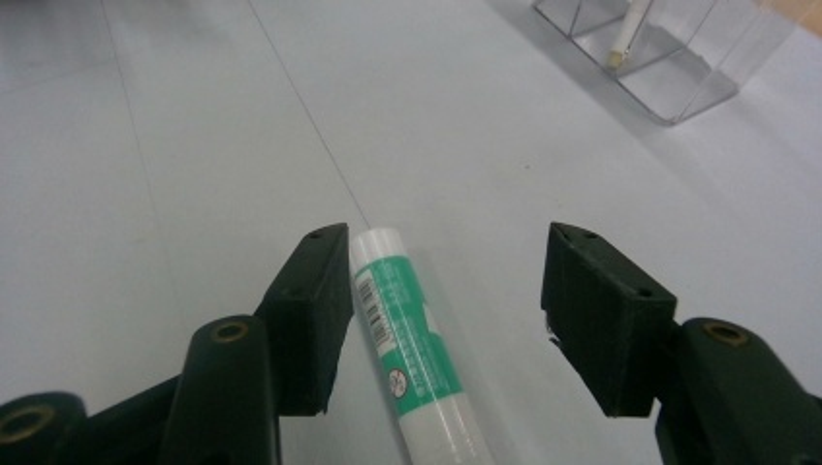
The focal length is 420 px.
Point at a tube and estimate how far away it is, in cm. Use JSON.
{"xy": [410, 341], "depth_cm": 15.1}
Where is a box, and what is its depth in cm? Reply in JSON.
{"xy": [669, 59], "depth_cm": 20.8}
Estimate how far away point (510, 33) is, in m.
0.267
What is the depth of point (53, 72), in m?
0.261
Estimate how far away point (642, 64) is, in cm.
22.3
